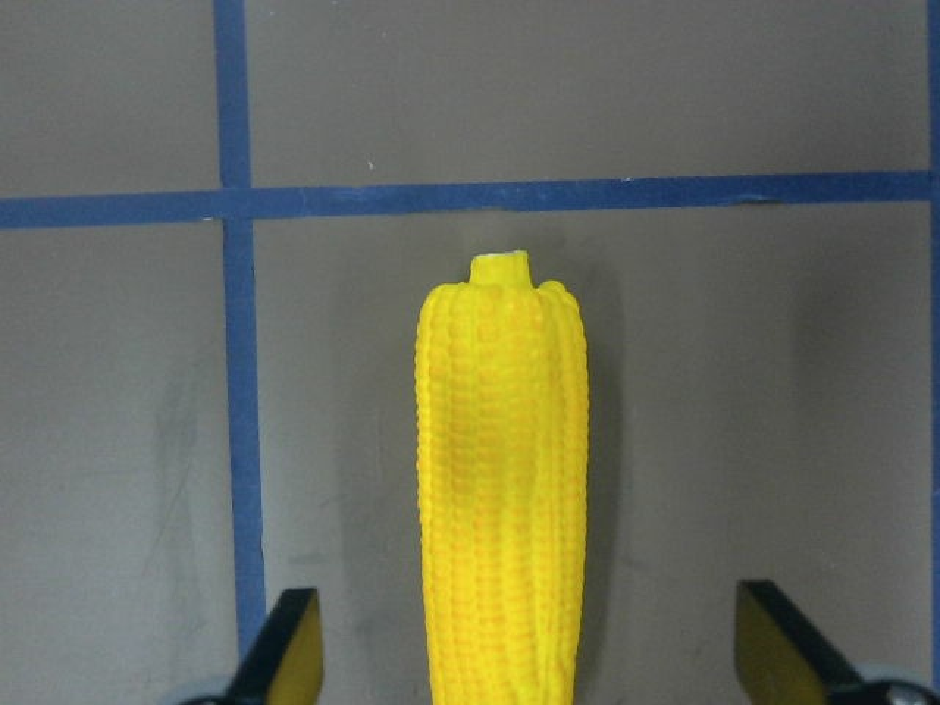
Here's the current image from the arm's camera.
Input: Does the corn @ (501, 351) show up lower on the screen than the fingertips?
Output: No.
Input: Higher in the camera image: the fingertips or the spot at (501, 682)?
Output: The fingertips.
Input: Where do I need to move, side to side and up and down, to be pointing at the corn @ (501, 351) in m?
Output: Left by 0.004 metres and up by 0.056 metres.
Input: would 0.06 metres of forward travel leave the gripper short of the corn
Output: No.
